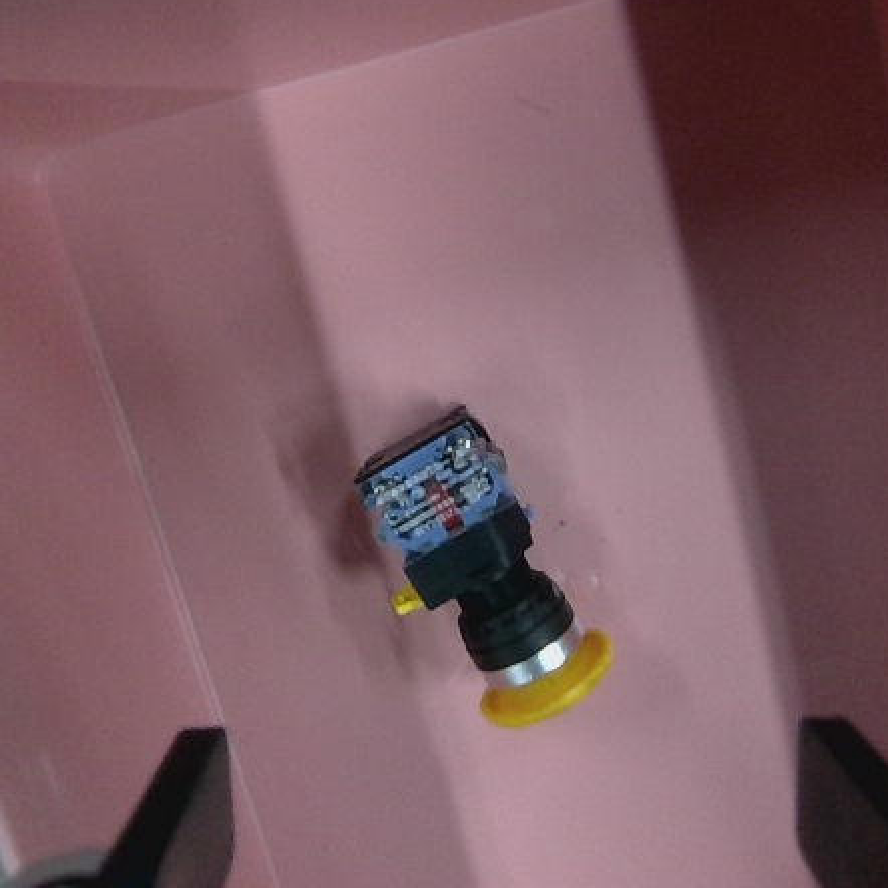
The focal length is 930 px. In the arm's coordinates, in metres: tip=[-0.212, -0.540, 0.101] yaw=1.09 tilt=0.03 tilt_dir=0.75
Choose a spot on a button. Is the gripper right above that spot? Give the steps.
Button: at (477, 565)
Going straight down, the gripper lands at: (480, 607)
Error right in the image ≈ 0.000 m
Error up in the image ≈ 0.011 m
Image right, in the arm's axes = (cos(yaw), sin(yaw)) = (cos(1.09), sin(1.09)) = (0.462, 0.887)
Image up, in the arm's axes = (-sin(yaw), cos(yaw)) = (-0.887, 0.462)
Move = error right × image right + error up × image up = 0.000 × (0.462, 0.887) + 0.011 × (-0.887, 0.462) = (-0.010, 0.005) m
Goal = tip + move = (-0.212, -0.540) + (-0.010, 0.005) = (-0.222, -0.535) m
Distance to move = √((-0.010)² + 0.005²) = 0.011 m
Lined up (within 0.02 m)? 0.011 < 0.02, so yes
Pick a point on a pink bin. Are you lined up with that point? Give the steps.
Pink bin: at (91, 428)
Going straight down, the gripper lands at: (480, 607)
Error right in the image ≈ -0.097 m
Error up in the image ≈ 0.046 m
Image right, in the arm's axes = (cos(yaw), sin(yaw)) = (cos(1.09), sin(1.09)) = (0.462, 0.887)
Image up, in the arm's axes = (-sin(yaw), cos(yaw)) = (-0.887, 0.462)
Move = error right × image right + error up × image up = -0.097 × (0.462, 0.887) + 0.046 × (-0.887, 0.462) = (-0.086, -0.065) m
Goal = tip + move = (-0.212, -0.540) + (-0.086, -0.065) = (-0.298, -0.605) m
Distance to move = √((-0.086)² + (-0.065)²) = 0.108 m
Lined up (within 0.02 m)? 0.108 ≥ 0.02, so no
